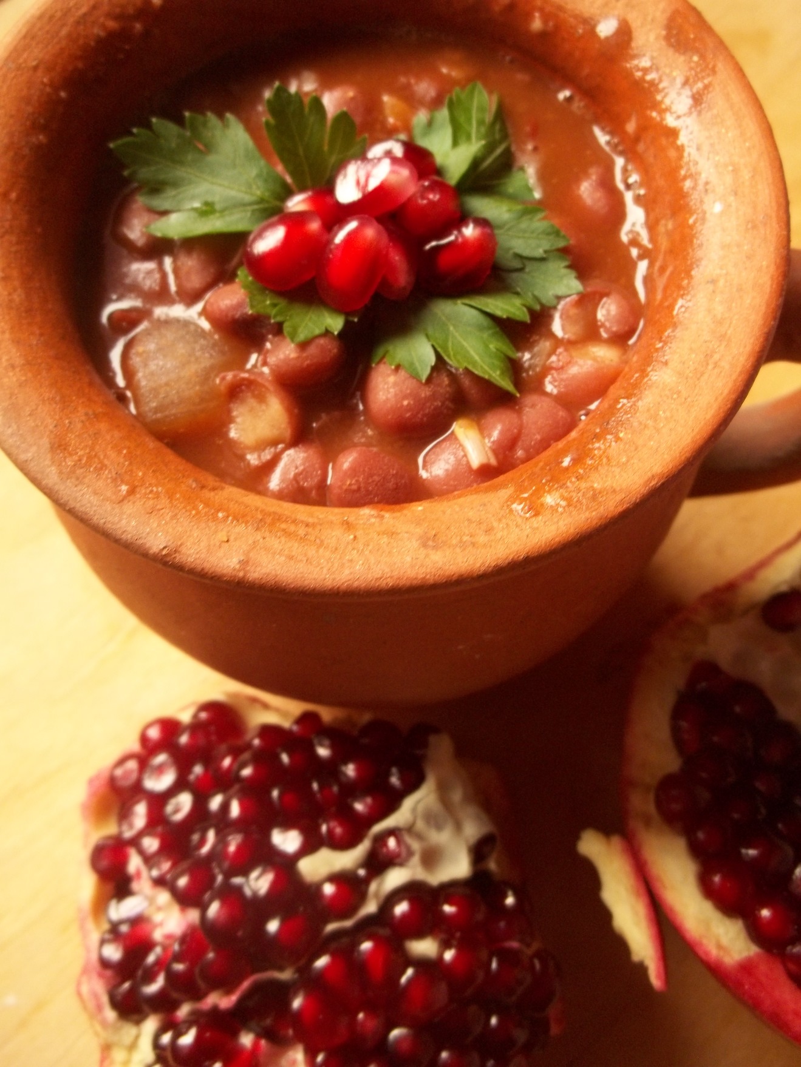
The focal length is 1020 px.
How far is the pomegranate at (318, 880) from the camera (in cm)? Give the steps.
Edge pixels: (81, 974), (556, 974)
Physical size ≈ 8.2 cm
Size in the image = 556 - 81 = 475 px
Depth = focal length * physical size / size in the image = 1020 * 8.2 / 475 = 17.6 cm
